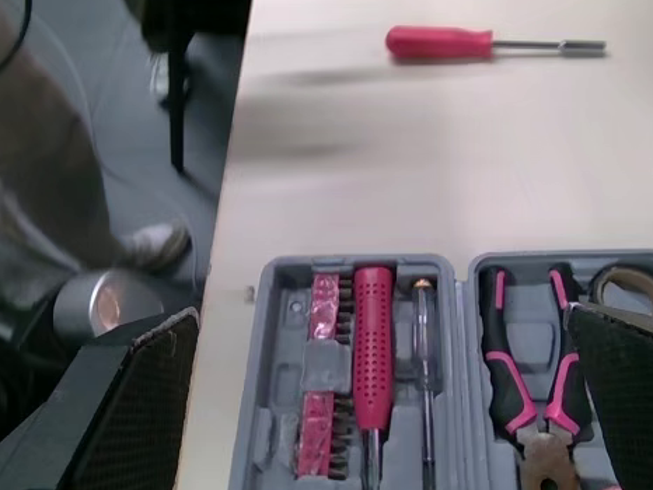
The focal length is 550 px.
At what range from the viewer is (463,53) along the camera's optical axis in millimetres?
454

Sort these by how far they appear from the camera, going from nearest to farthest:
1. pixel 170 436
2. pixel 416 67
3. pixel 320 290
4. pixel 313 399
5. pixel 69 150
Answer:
pixel 170 436, pixel 313 399, pixel 320 290, pixel 416 67, pixel 69 150

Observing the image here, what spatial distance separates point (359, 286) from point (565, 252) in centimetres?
12.5

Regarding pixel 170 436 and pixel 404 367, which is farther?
pixel 404 367

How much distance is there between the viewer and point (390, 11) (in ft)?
1.671

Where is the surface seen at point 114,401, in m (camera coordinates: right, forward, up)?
(-0.026, 0.065, -0.019)

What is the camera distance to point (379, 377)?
0.298m

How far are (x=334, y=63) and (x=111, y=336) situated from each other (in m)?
0.438

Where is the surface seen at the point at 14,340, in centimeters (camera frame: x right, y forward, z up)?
(-24.4, 42.4, -7.5)

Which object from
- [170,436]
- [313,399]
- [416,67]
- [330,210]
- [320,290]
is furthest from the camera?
[416,67]

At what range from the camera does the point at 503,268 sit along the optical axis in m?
0.330

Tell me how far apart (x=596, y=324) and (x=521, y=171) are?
313mm

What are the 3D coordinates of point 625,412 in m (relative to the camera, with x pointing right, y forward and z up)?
(0.046, 0.082, -0.026)

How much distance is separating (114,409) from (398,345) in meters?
0.265

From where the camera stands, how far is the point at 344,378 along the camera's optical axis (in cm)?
30.6

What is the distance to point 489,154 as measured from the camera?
39.9cm

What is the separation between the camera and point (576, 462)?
0.263 m

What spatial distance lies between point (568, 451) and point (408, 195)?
7.73 inches

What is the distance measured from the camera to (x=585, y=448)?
0.266 meters

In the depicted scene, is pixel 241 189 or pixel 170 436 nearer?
pixel 170 436

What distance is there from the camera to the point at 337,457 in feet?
0.928

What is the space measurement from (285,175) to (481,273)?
16.8 cm

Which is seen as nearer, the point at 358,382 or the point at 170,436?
the point at 170,436
